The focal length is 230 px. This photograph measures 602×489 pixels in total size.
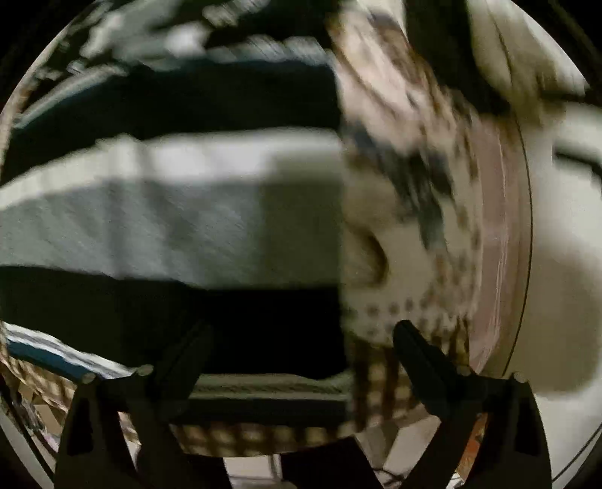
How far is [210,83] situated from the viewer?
13.3 centimetres

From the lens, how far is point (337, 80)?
0.508ft

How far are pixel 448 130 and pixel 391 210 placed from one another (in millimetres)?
131

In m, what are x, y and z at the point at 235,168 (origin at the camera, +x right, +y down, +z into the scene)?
(-0.046, -0.058, 0.145)

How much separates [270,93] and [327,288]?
158 millimetres

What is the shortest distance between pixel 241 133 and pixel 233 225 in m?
0.07

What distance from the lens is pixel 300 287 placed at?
0.17 meters

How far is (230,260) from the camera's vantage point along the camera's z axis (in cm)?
15.3

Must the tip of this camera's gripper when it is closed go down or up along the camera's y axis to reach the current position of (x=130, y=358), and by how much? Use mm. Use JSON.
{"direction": "down", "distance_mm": 54}

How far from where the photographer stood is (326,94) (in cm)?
15.4

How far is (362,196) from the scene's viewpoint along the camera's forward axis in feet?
0.56

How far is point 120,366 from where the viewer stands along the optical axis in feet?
0.44

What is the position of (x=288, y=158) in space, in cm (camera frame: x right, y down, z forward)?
(-1.1, -6.7, 15.2)

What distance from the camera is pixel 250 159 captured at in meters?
0.15

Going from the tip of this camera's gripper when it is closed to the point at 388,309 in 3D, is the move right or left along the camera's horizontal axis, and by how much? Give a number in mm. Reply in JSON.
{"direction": "right", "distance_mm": 74}

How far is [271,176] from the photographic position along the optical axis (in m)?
0.15

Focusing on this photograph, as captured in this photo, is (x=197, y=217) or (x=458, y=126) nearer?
(x=197, y=217)

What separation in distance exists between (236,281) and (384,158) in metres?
0.15

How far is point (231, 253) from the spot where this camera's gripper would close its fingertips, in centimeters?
6.4

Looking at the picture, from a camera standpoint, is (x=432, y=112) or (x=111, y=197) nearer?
(x=111, y=197)

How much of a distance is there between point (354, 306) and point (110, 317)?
206 millimetres

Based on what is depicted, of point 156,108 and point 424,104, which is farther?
point 424,104

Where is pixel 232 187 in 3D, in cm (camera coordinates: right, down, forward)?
(-4.8, -4.4, 14.6)

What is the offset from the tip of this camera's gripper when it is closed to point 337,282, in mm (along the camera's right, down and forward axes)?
(26, -13, 45)

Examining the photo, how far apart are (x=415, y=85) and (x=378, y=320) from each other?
9.47 inches
